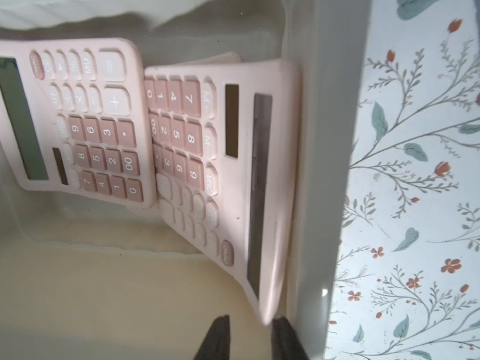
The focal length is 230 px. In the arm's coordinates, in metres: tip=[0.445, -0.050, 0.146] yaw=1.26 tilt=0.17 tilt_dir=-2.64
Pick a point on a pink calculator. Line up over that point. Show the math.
Pink calculator: at (64, 93)
Where the gripper would land: (260, 290)
Gap right in the image ≈ -0.156 m
Gap up in the image ≈ 0.092 m
Image right, in the arm's axes = (cos(yaw), sin(yaw)) = (cos(1.26), sin(1.26)) = (0.306, 0.952)
Image up, in the arm's axes = (-sin(yaw), cos(yaw)) = (-0.952, 0.306)
Move = gap right × image right + gap up × image up = -0.156 × (0.306, 0.952) + 0.092 × (-0.952, 0.306) = (-0.135, -0.120) m
New position = tip + move = (0.445, -0.050) + (-0.135, -0.120) = (0.310, -0.170) m
Length of the move = √((-0.135)² + (-0.120)²) = 0.181 m
Lined up to begin with (within 0.02 m)? 0.181 ≥ 0.02, so no
